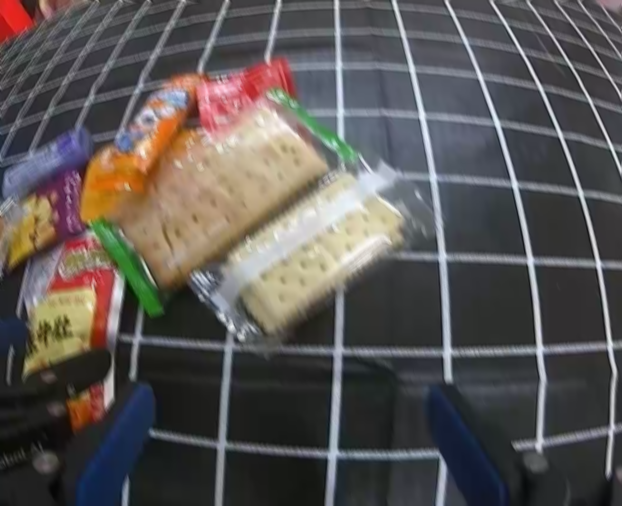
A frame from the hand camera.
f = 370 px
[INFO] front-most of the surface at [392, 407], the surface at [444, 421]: the surface at [444, 421]
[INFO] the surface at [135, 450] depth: 3.3 inches
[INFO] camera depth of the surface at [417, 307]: 6.5 inches
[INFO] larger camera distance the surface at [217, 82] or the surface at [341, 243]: the surface at [217, 82]
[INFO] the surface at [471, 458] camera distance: 2.9 inches
